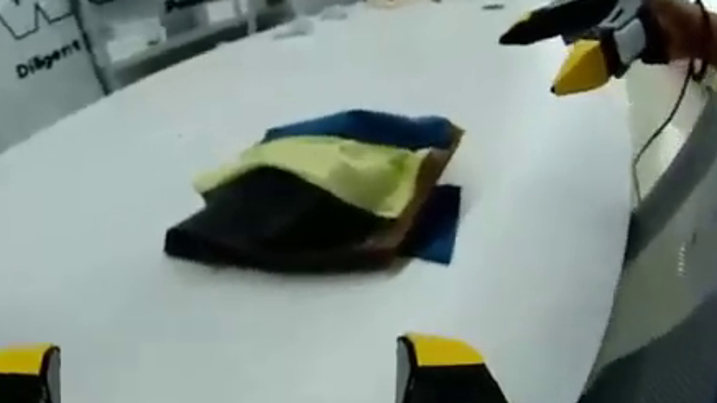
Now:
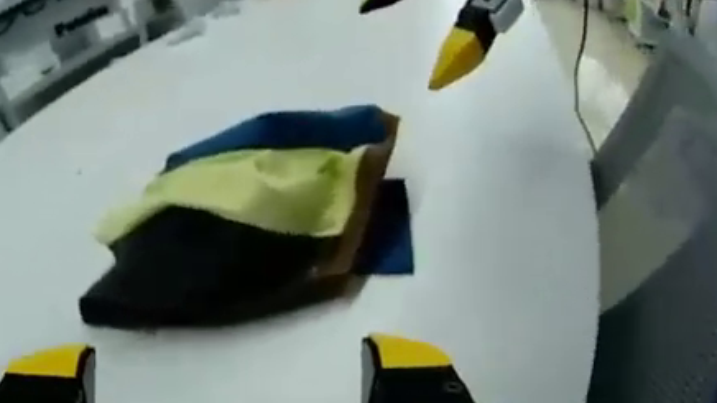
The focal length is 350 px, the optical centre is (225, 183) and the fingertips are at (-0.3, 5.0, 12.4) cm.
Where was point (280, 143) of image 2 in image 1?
[362, 136]
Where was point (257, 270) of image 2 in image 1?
[323, 232]
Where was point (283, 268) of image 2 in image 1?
[345, 235]
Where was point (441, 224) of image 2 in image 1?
[484, 230]
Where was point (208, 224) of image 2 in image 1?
[292, 188]
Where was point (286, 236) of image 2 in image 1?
[355, 208]
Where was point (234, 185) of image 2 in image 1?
[321, 159]
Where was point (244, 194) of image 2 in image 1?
[328, 167]
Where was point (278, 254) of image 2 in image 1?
[344, 223]
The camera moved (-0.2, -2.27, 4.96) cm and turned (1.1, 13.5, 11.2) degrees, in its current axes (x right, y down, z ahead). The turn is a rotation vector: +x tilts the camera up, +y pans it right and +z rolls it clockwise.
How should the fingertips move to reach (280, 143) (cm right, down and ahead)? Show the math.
In image 1: (362, 136)
Lens distortion: too large to triangulate
Depth by eye ≈ 30.2 cm
Right of the camera = (x - centre x) × depth / focal length = (280 - 225) × 30.2 / 350 = 4.7 cm
Down from the camera = (y - centre y) × depth / focal length = (143 - 183) × 30.2 / 350 = -3.5 cm
Offset = (right, down, depth) - fingertips = (4.7, -3.5, 30.2) - (-0.3, 5.0, 12.4) = (5.0, -8.5, 17.8) cm
Between the fingers? no
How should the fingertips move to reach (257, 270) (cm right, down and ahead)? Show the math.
In image 1: (323, 232)
Lens distortion: small
Corrected for the turn = (323, 232) rotated by (-1.1, -13.5, -11.2) degrees = (247, 225)
Parallax in y = 225 - 270 = -45 px
Pixels from centre = 225 - 183 = 42 px
Depth = (focal length × move down - pixels from centre × move ahead) / parallax = (350 × (-2.27) - 42 × 4.96) / (-45) = (-794.5 - 208.32) / (-45) = -1002.82 / (-45) = 22.3 cm
Right of the camera ≈ 2.0 cm
Down from the camera ≈ 5.7 cm
Offset = (right, down, depth) - fingertips = (2.0, 5.7, 22.3) - (-0.3, 5.0, 12.4) = (2.3, 0.7, 9.9) cm
Between the fingers? no
